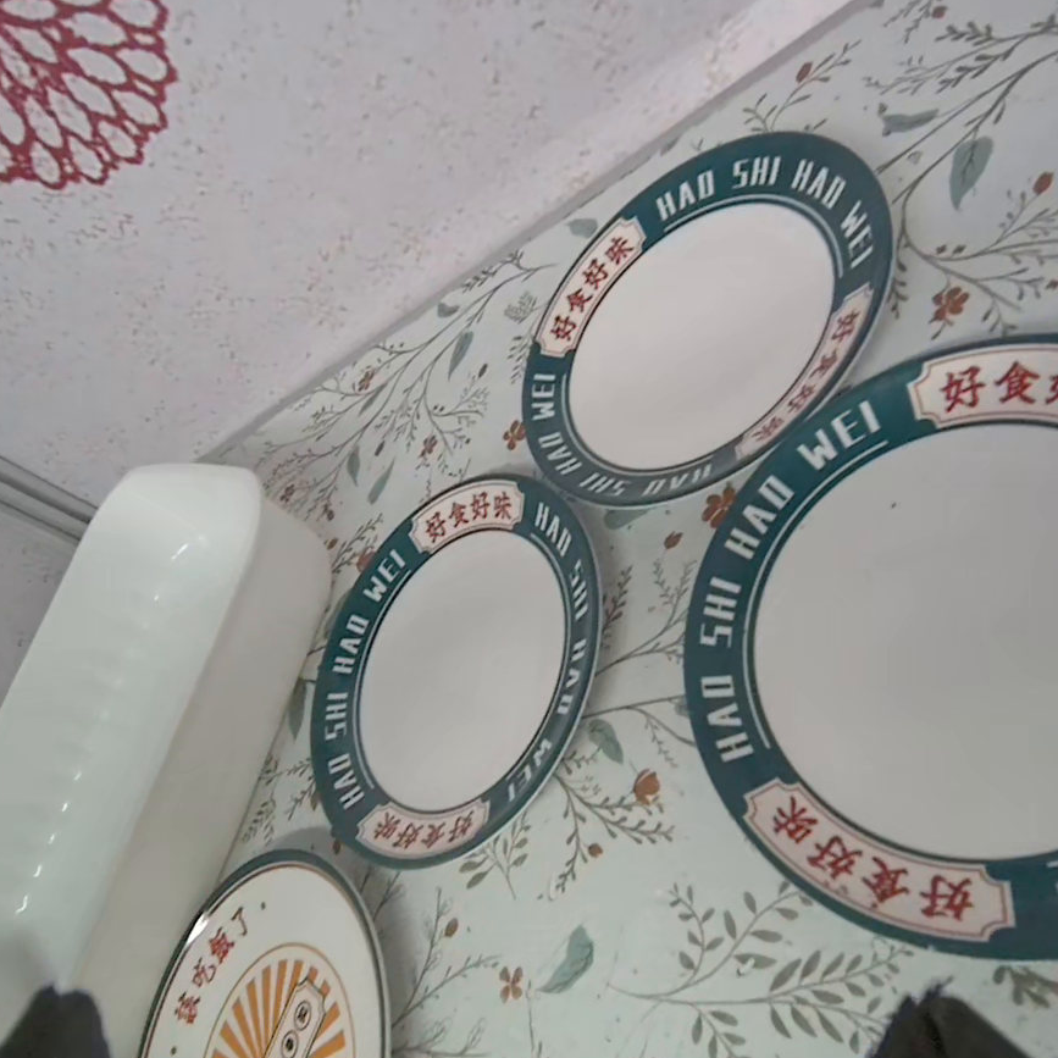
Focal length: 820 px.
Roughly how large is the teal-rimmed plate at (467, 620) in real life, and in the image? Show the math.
Actual size ≈ 17.8 cm
Edge pixels: (407, 866), (502, 475)
Size in the image = √((502 − 407)² + (866 − 475)²) = 402 px
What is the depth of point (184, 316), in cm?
61.9
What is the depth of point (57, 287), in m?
0.600
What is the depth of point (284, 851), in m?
0.402
